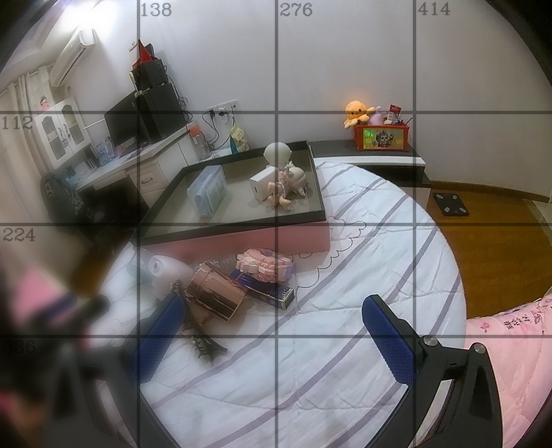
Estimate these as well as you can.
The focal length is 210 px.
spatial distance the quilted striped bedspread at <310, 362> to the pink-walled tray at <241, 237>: 5.9 in
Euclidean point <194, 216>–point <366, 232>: 11.1 in
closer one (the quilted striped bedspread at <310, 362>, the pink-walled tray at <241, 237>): The quilted striped bedspread
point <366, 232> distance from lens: 9.7 in
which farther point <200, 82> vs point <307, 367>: Point <200, 82>
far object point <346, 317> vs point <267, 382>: Point <346, 317>
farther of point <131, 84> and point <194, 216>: Point <131, 84>
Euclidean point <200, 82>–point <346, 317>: 61.1 in
